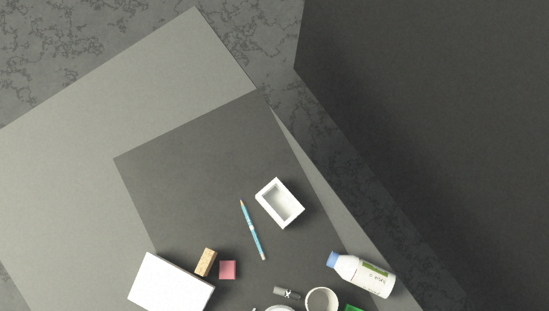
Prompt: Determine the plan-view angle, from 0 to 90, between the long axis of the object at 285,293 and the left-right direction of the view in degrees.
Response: 16

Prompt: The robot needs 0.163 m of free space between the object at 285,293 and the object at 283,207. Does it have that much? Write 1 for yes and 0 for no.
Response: 0

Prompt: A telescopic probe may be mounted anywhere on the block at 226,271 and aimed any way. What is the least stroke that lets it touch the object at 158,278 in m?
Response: 0.016

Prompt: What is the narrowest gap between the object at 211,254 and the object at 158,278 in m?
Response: 0.008

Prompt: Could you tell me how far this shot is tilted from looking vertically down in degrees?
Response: 12

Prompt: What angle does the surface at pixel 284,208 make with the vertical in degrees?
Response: 90

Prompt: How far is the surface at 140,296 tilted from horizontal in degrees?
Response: 32

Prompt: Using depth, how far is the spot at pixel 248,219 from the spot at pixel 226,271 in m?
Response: 0.106

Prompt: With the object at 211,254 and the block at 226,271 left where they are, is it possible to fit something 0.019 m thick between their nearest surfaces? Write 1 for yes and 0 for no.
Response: 0

